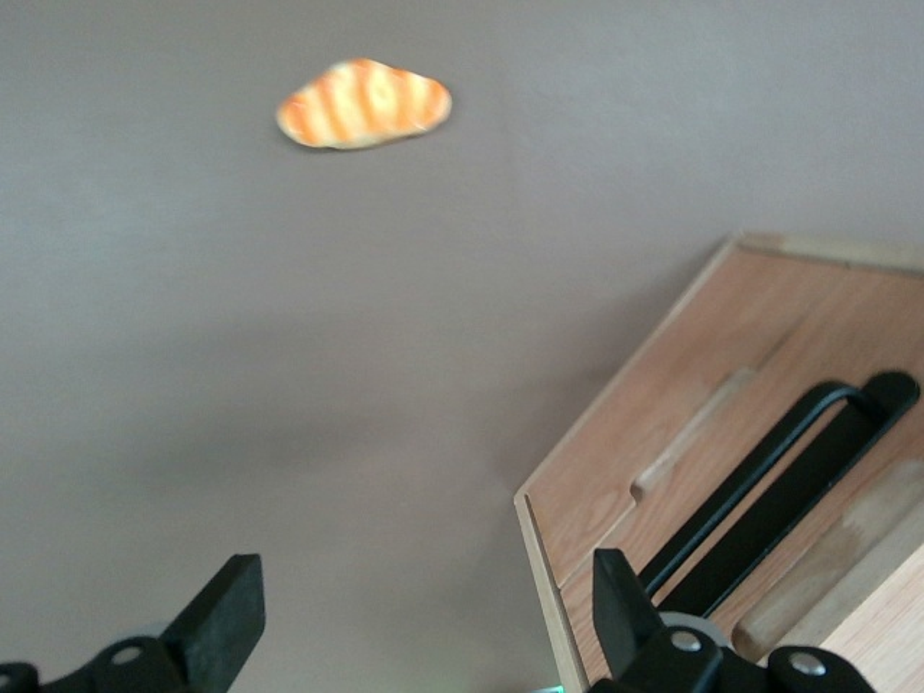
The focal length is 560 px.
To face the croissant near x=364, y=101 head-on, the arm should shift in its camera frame up.
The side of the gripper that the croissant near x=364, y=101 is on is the left.
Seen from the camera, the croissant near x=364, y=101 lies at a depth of 41.6 cm.
